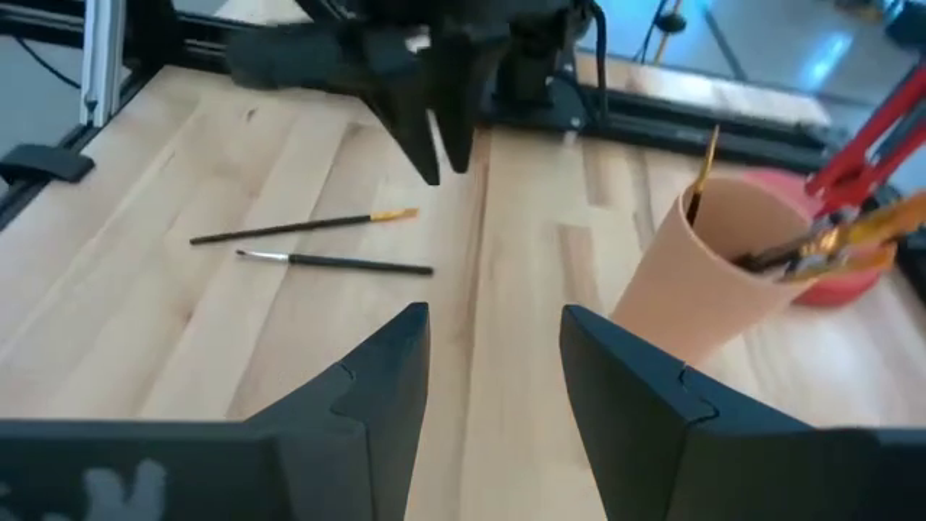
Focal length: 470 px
**lateral offset of the tan cup at pixel (709, 267) from the gripper fingers?**
Something like 10.8 centimetres to the right.

**How far must you still advance to be level with the tan cup at pixel (709, 267)?**
That'd be 11.0 centimetres.

